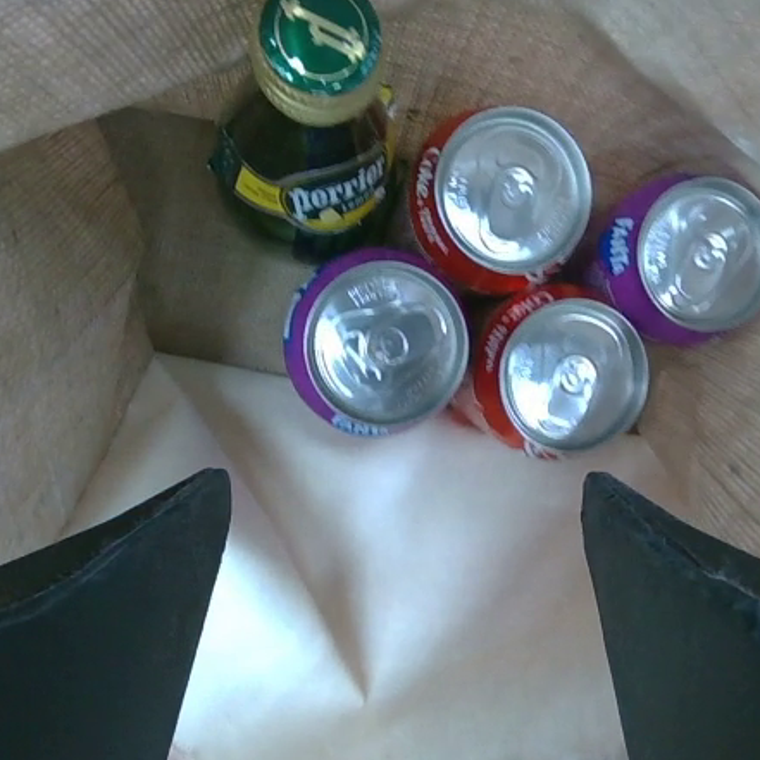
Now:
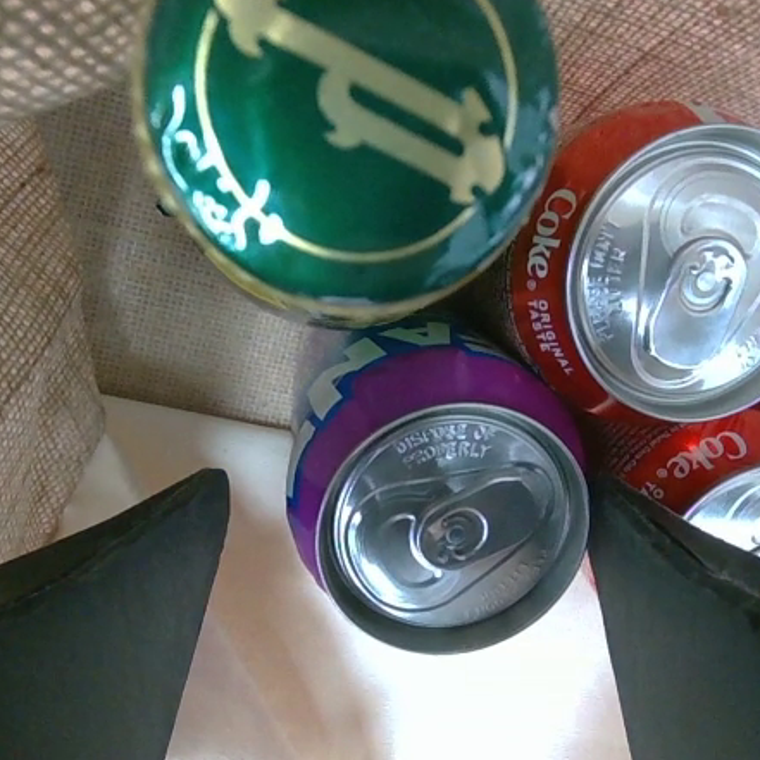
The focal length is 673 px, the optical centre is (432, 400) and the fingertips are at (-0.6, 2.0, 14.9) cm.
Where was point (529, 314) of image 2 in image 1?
[420, 218]
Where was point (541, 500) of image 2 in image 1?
[438, 327]
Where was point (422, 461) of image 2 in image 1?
[364, 299]
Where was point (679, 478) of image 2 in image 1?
[516, 318]
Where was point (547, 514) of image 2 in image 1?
[442, 337]
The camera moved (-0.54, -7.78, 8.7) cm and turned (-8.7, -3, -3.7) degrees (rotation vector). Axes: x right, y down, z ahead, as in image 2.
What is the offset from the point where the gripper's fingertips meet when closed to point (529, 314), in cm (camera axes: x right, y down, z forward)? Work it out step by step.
Same point in image 1: (420, 218)
Lens distortion: small
Corrected for the turn = (420, 218) rotated by (8.7, 3, 3.7) degrees = (471, 103)
Parallax in y = 103 - 314 = -211 px
Pixels from centre = 103 - 400 = -297 px
Depth = (focal length * move down - pixels from centre * move ahead) / parallax = (673 * (-7.78) - (-297) * 8.7) / (-211) = (-5235.94 - (-2583.9)) / (-211) = -2652.04 / (-211) = 12.6 cm
Right of the camera = (x - centre x) * depth / focal length = (529 - 432) * 12.6 / 673 = 1.8 cm
Down from the camera = (y - centre y) * depth / focal length = (314 - 400) * 12.6 / 673 = -1.6 cm
Offset = (right, down, depth) - fingertips = (1.8, -1.6, 12.6) - (-0.6, 2.0, 14.9) = (2.4, -3.6, -2.3) cm
Is that point where the fingertips would close? no
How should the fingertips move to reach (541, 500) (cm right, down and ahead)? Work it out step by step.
Same point in image 1: (438, 327)
Lens distortion: small
Corrected for the turn = (438, 327) rotated by (8.7, 3, 3.7) degrees = (482, 223)
Parallax in y = 223 - 500 = -277 px
Pixels from centre = 223 - 400 = -177 px
Depth = (focal length * move down - pixels from centre * move ahead) / parallax = (673 * (-7.78) - (-177) * 8.7) / (-277) = (-5235.94 - (-1539.9)) / (-277) = -3696.04 / (-277) = 13.3 cm
Right of the camera = (x - centre x) * depth / focal length = (541 - 432) * 13.3 / 673 = 2.2 cm
Down from the camera = (y - centre y) * depth / focal length = (500 - 400) * 13.3 / 673 = 2.0 cm
Offset = (right, down, depth) - fingertips = (2.2, 2.0, 13.3) - (-0.6, 2.0, 14.9) = (2.8, 0.0, -1.6) cm
Is that point where the fingertips would close? maybe
